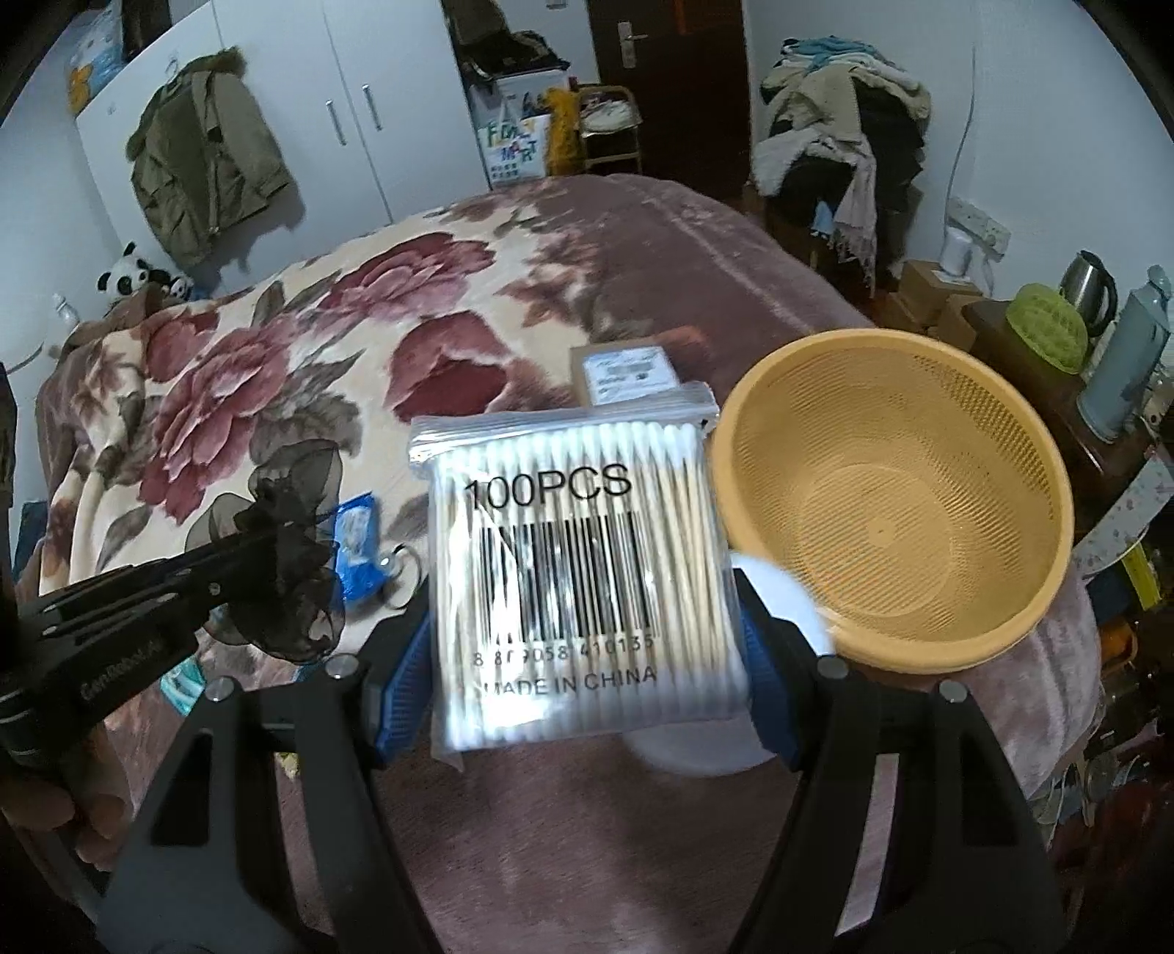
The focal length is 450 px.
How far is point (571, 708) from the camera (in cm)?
8.1
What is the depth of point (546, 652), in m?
0.086
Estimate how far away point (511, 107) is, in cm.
128.7
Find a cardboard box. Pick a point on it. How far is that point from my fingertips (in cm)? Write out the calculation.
Where the fingertips would meet: pixel (584, 592), depth ≈ 12.9 cm
Cardboard box: pixel (609, 372), depth ≈ 39.2 cm
Ahead = object depth - fingertip depth = 39.2 - 12.9 = 26.3 cm
Right of the fingertips ≈ 2.4 cm
Down from the fingertips ≈ -12.1 cm
Distance = sqrt(ahead^2 + right^2 + down^2) = sqrt(26.3^2 + 2.4^2 + (-12.1)^2) = 29.0 cm
